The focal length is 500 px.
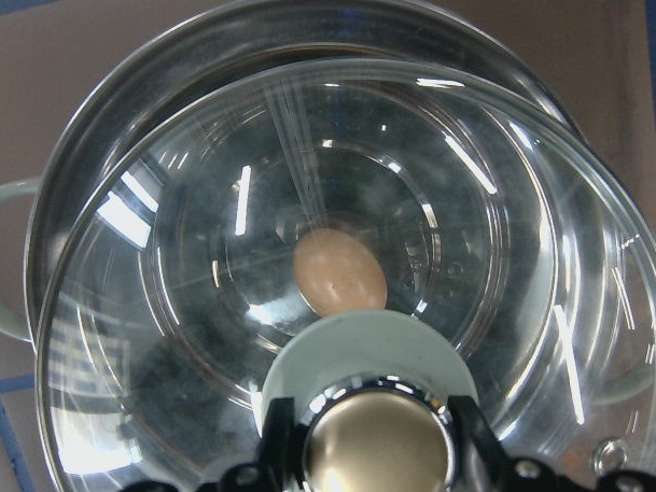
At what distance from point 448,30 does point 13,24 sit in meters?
0.268

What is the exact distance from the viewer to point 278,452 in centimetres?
12.4

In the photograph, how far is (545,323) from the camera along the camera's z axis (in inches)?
9.24

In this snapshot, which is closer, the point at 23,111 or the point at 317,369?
the point at 317,369

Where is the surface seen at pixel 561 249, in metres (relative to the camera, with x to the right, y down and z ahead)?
(0.102, 0.001, 0.215)

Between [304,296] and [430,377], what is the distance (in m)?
0.108

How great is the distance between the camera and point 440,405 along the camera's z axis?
0.140 m

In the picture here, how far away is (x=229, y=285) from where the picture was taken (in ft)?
0.809

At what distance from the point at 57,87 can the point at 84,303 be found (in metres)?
0.175

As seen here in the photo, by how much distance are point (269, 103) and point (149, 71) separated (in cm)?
4.6

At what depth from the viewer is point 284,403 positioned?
0.151m

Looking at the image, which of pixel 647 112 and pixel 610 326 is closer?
pixel 610 326

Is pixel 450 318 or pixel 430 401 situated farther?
pixel 450 318

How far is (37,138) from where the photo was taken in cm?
31.5

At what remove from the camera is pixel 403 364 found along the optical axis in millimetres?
155

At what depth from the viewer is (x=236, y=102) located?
186mm

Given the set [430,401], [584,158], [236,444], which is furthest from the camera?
[236,444]

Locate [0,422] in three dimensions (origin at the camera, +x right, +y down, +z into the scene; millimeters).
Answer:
(-232, 126, 357)

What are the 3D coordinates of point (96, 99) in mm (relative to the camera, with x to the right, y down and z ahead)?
(-86, -55, 186)

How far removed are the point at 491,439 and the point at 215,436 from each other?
0.152m

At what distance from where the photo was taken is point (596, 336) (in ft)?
0.690

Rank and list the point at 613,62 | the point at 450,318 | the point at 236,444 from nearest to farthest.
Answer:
the point at 236,444 < the point at 450,318 < the point at 613,62

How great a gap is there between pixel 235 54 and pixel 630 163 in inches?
10.50
